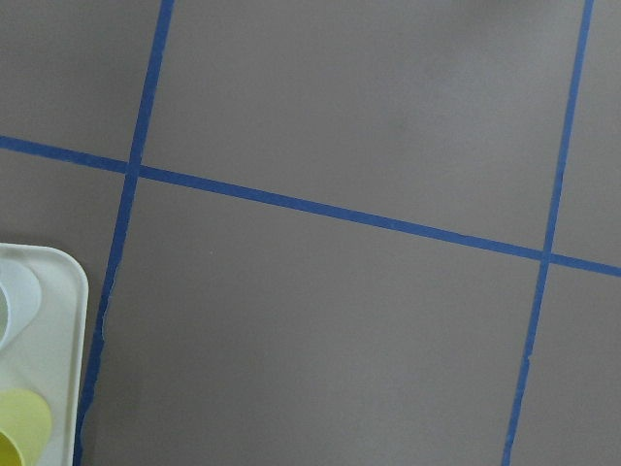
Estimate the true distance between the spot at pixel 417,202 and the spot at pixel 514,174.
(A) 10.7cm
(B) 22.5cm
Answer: (A)
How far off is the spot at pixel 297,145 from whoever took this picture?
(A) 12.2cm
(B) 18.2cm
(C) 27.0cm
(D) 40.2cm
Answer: (D)
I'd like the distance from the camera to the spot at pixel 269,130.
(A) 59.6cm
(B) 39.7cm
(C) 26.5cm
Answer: (B)
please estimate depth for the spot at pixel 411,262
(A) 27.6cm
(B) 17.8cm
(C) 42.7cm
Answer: (C)
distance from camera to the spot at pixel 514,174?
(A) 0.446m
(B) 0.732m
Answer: (A)
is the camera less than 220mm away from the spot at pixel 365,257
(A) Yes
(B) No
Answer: (B)
